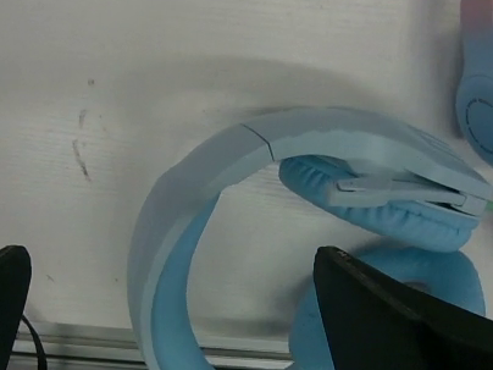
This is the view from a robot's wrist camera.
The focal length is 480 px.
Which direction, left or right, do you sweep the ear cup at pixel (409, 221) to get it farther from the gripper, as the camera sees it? right
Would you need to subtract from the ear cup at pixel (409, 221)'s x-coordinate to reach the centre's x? yes
